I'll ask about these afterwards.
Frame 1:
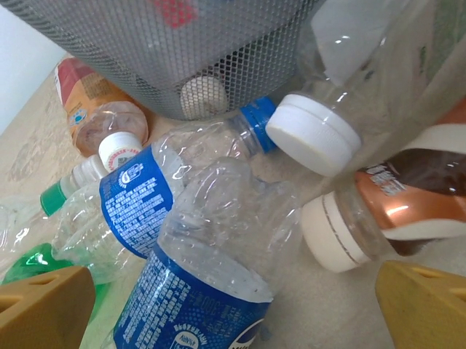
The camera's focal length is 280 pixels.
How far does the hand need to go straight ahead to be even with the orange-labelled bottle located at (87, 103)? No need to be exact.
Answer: Roughly 14 cm ahead of the tips.
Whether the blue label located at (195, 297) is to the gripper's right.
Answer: No
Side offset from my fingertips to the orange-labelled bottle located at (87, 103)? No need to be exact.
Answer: 11 cm to the left or so.
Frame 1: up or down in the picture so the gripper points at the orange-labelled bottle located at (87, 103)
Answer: I'd say up.
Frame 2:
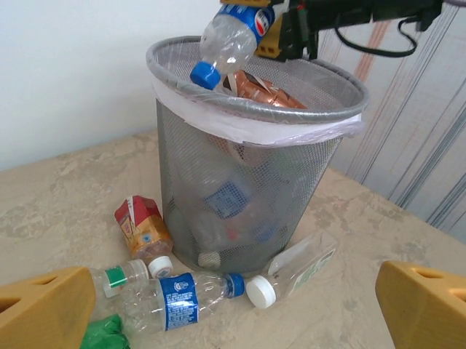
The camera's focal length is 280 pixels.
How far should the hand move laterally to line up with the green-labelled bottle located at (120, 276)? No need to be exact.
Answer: Looks like 14 cm to the left.
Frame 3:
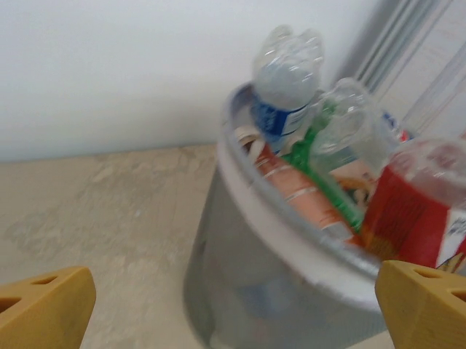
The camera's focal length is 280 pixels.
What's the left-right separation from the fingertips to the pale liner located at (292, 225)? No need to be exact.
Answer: 4 cm to the right or so.
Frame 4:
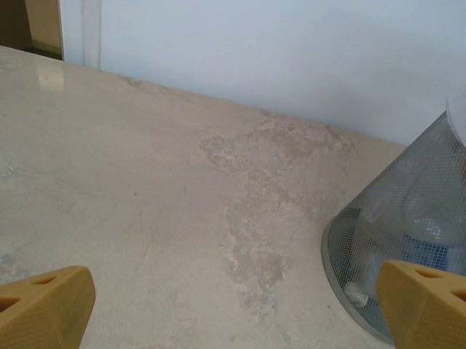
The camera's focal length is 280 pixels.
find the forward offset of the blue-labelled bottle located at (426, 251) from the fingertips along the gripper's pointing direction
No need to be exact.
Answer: Estimated 15 cm.
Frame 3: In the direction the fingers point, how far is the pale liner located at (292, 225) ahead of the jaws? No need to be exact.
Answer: 7 cm ahead.
